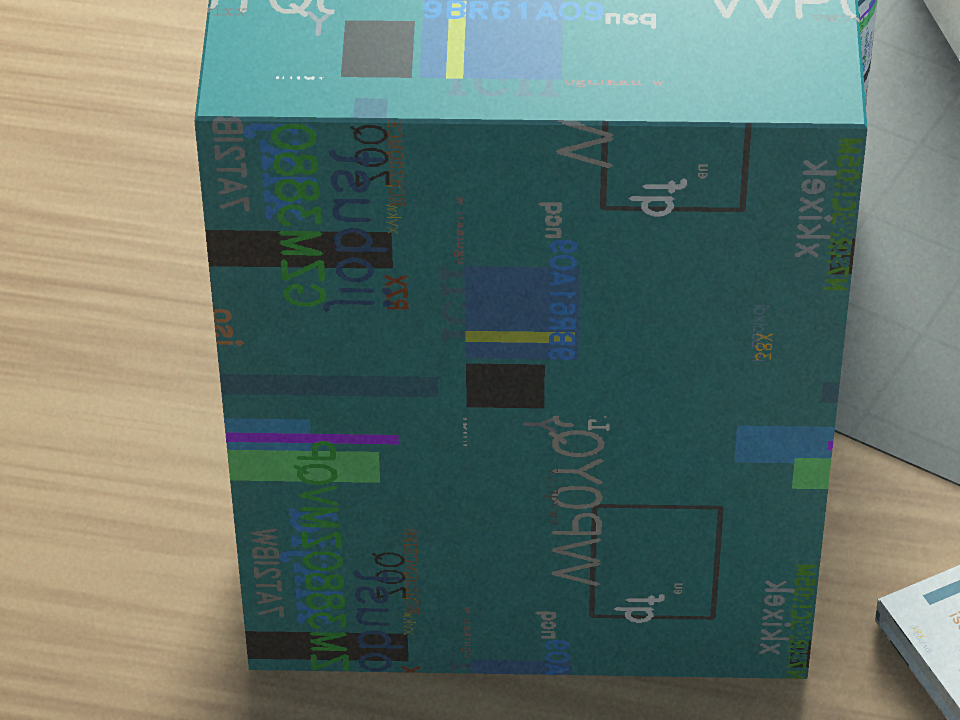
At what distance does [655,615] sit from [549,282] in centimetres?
13.3

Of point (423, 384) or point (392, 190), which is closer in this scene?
point (392, 190)

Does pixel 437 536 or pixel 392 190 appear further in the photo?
pixel 437 536

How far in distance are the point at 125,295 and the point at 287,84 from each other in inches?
10.16

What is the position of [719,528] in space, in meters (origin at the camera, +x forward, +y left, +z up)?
(0.866, -0.063, -0.044)

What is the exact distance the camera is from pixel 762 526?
0.865 metres

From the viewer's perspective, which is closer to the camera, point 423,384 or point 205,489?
point 423,384

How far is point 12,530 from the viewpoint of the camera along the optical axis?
953 mm

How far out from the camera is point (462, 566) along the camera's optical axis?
34.68 inches

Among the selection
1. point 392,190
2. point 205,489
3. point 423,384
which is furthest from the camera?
point 205,489

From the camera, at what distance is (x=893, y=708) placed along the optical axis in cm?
90.8

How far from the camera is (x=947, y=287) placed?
101.2 centimetres

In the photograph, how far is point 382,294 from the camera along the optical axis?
80.3cm

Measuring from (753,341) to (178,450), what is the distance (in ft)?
0.739

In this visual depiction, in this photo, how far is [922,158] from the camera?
3.445 feet

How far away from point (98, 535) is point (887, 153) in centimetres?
28.4

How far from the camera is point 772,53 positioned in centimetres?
77.4

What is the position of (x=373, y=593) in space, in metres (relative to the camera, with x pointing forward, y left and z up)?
(0.891, 0.029, -0.063)

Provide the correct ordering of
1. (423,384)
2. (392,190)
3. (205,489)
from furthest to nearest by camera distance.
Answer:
(205,489), (423,384), (392,190)

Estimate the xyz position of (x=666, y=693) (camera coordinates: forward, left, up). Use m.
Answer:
(0.912, -0.051, -0.092)

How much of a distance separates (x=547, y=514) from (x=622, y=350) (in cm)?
6.6

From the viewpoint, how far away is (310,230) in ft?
2.583
